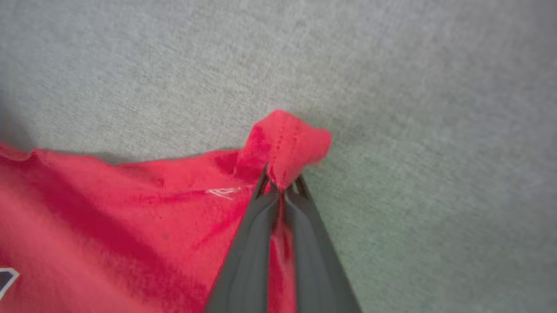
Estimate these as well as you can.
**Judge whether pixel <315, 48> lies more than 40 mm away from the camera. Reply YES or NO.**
YES

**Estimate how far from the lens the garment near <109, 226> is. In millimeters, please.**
The camera is 124 mm from the garment near <109, 226>.

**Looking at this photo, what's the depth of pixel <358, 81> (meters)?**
That's 0.100 m.

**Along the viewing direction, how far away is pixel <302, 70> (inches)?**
Around 4.1 in.

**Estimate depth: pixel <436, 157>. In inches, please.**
I'd say 3.8 in.

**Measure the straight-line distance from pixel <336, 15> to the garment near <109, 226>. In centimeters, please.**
Somewhere around 17.2 cm.

